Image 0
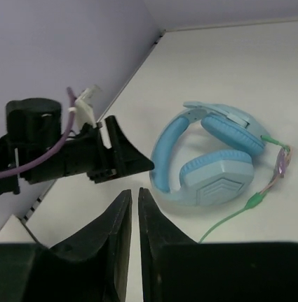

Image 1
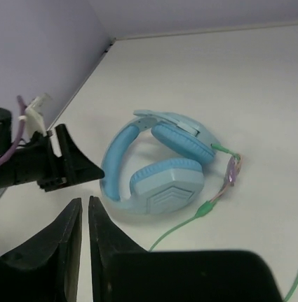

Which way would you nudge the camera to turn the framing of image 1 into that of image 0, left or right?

Left

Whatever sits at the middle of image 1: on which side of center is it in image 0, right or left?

Right

